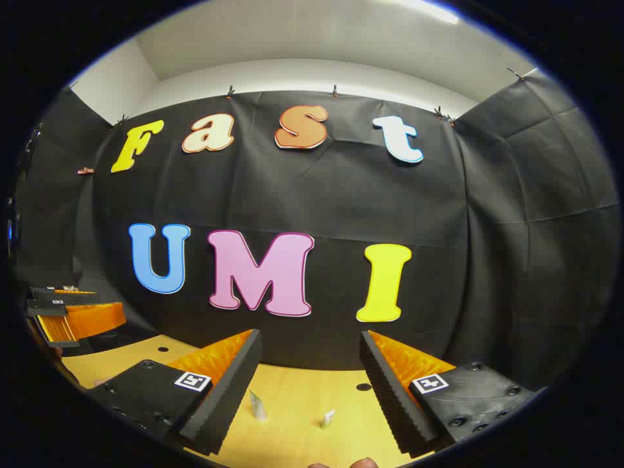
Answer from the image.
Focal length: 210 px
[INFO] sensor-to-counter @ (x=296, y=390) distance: 54.5 cm
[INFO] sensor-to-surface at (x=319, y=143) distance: 68.1 cm
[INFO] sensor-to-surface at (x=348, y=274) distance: 64.4 cm
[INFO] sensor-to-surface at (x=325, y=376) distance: 64.4 cm
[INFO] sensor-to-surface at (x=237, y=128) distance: 68.6 cm
